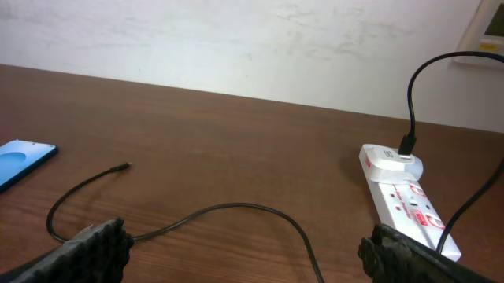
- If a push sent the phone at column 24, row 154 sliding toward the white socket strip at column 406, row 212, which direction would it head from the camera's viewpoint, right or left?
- Right
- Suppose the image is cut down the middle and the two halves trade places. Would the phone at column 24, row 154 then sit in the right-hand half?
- Yes
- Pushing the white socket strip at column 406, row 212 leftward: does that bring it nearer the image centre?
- Yes
